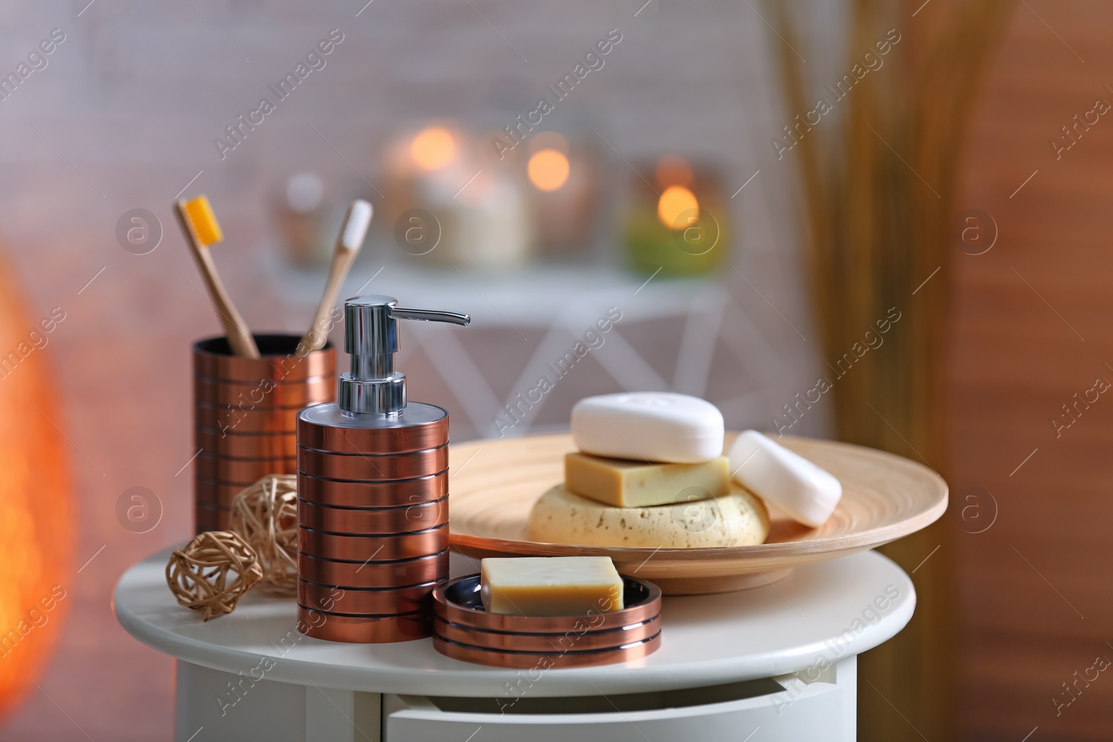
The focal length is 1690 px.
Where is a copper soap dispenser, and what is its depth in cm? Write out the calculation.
Pixel: (374, 489)
Endpoints: (364, 640), (381, 296)
Apparent size = sqrt((381 - 364)^2 + (640 - 296)^2) = 344 px
True size ≈ 16.4 cm
Distance from the camera = focal length * true size / apparent size = 1690 * 16.4 / 344 = 80.6 cm
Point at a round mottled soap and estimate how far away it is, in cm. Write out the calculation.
Pixel: (649, 522)
Endpoints: (529, 522), (767, 522)
Apparent size = 767 - 529 = 238 px
True size ≈ 12.5 cm
Distance from the camera = focal length * true size / apparent size = 1690 * 12.5 / 238 = 88.8 cm
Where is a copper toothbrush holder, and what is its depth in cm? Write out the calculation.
Pixel: (250, 416)
Endpoints: (195, 528), (293, 336)
Apparent size = sqrt((293 - 195)^2 + (528 - 336)^2) = 216 px
True size ≈ 12.0 cm
Distance from the camera = focal length * true size / apparent size = 1690 * 12.0 / 216 = 93.9 cm
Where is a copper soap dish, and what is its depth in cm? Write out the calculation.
Pixel: (545, 632)
Endpoints: (433, 628), (660, 632)
Apparent size = sqrt((660 - 433)^2 + (632 - 628)^2) = 227 px
True size ≈ 10.5 cm
Distance from the camera = focal length * true size / apparent size = 1690 * 10.5 / 227 = 78.2 cm
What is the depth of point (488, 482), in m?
1.009
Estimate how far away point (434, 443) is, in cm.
80.8
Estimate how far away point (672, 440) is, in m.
0.889
